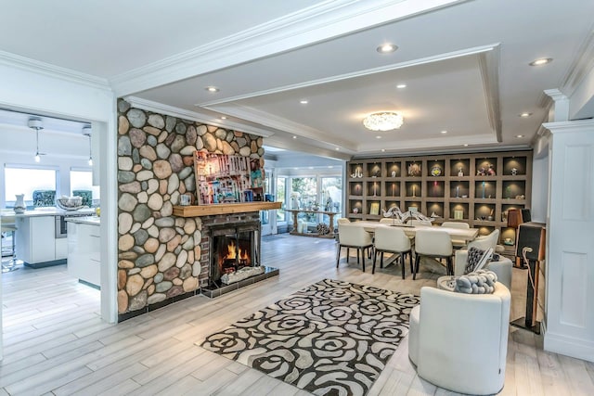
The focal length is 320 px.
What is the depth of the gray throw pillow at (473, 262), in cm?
360.7
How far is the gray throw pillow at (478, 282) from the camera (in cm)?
245.3
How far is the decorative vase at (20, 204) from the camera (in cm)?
584.0
